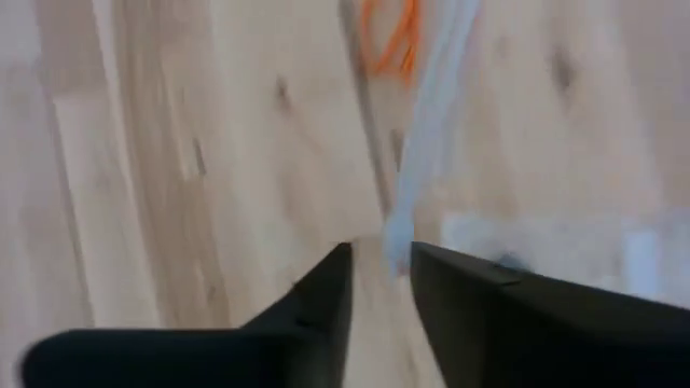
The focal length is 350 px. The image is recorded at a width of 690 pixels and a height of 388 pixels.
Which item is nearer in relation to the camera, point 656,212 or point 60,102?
point 656,212

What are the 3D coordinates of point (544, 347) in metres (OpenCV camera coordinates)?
(0.029, 0.022, 0.051)

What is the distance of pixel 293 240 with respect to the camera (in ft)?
0.79

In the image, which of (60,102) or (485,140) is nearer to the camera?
(485,140)

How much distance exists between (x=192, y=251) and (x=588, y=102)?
0.942 feet

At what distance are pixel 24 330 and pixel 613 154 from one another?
43.4 centimetres

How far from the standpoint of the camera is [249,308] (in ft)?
0.80

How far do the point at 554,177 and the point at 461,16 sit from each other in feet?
0.41

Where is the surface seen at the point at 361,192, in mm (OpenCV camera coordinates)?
(10, -3, 239)

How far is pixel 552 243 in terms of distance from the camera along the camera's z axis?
0.744 feet

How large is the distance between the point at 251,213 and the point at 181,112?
0.09 metres

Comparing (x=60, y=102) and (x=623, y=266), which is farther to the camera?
(x=60, y=102)

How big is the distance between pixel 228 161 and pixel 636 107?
0.902 feet

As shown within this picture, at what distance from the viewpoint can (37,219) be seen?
0.26 meters

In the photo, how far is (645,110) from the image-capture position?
0.22m

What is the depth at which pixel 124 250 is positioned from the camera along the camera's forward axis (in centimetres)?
25.3

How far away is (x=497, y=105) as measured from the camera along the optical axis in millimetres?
232

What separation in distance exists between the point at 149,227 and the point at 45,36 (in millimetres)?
168

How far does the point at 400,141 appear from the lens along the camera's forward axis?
0.778 feet

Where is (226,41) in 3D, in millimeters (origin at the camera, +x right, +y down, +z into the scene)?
(-86, -112, 249)

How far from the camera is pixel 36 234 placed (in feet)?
0.85
